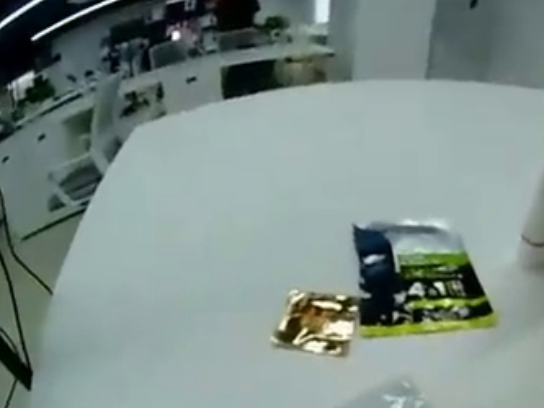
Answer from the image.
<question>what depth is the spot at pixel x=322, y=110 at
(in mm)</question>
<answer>819 millimeters.</answer>
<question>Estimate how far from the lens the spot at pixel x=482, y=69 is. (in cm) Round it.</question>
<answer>255 centimeters.</answer>
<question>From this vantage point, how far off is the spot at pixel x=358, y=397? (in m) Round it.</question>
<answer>0.21 meters.</answer>
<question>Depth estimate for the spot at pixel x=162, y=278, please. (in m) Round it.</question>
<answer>0.36 meters.</answer>
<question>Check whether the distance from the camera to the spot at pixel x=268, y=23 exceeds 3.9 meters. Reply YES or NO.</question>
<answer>YES.</answer>
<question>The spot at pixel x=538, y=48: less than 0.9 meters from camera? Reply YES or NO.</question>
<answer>NO.</answer>
